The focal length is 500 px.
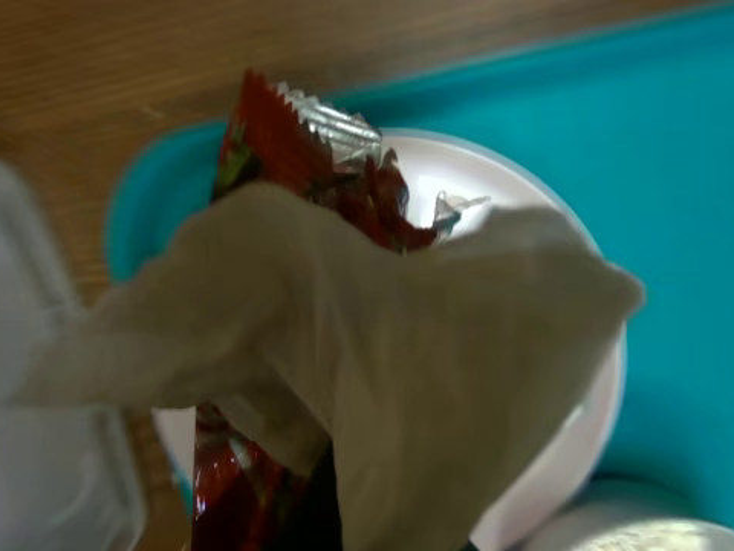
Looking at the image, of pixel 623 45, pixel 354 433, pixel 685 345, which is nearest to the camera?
pixel 354 433

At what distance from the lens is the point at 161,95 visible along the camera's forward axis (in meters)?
0.191

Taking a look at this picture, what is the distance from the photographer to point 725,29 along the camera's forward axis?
179mm

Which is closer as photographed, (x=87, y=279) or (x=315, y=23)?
(x=315, y=23)

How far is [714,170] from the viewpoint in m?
0.192

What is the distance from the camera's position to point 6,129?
194mm

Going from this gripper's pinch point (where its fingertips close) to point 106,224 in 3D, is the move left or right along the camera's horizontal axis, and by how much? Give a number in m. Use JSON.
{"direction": "left", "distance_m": 0.105}

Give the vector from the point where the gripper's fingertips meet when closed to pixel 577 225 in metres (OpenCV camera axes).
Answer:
(0.082, -0.053, 0.098)

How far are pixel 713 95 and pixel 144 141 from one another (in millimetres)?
219

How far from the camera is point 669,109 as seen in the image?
0.187 metres

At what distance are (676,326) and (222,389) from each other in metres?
0.187

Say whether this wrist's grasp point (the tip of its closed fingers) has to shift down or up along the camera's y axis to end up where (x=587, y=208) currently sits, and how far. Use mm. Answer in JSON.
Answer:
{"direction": "up", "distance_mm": 60}

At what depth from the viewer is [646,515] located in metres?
0.183

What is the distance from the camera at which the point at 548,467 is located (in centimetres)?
20.4

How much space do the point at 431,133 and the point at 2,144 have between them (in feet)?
0.553

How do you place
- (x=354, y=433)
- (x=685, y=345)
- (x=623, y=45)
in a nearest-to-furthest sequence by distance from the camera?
(x=354, y=433)
(x=623, y=45)
(x=685, y=345)

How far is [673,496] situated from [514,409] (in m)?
0.172

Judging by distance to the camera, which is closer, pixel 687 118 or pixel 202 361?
pixel 202 361

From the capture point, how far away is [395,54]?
0.186m

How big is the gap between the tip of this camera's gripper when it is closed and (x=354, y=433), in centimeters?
0.8

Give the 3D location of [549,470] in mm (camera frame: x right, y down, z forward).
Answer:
(76, 81, 204)

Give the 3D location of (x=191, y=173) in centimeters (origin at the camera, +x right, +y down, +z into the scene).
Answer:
(-6.8, -3.9, 19.2)

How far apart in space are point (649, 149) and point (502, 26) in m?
0.074

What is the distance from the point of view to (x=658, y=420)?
0.213 meters

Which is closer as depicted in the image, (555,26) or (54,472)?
(555,26)

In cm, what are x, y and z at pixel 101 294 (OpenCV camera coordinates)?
(-11.1, 0.8, 20.7)

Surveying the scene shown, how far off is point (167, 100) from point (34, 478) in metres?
0.175
